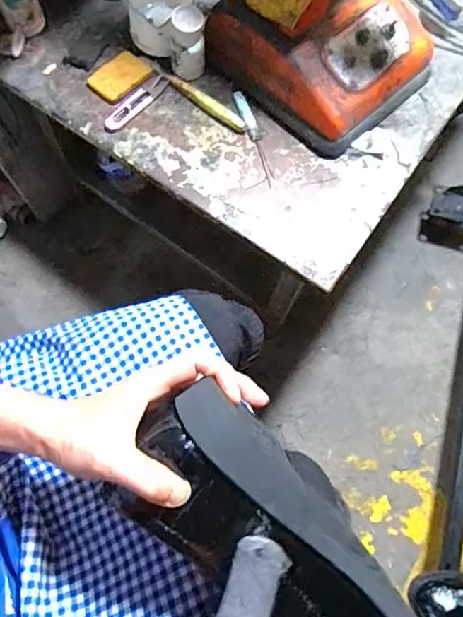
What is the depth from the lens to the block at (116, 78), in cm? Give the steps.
Edge pixels: (95, 94), (144, 57)
Actual size across the view ≈ 7.8 cm
Apparent size = sqrt((144 - 95)^2 + (94 - 57)^2) = 61 px
Focal length ≈ 470 px
Depth = focal length * actual size / apparent size = 470 * 7.8 / 61 = 60.1 cm
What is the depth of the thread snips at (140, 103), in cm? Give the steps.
Edge pixels: (104, 129), (166, 77)
Actual size across the view ≈ 10.1 cm
Apparent size = sqrt((166 - 104)^2 + (129 - 77)^2) = 81 px
Depth = focal length * actual size / apparent size = 470 * 10.1 / 81 = 58.6 cm
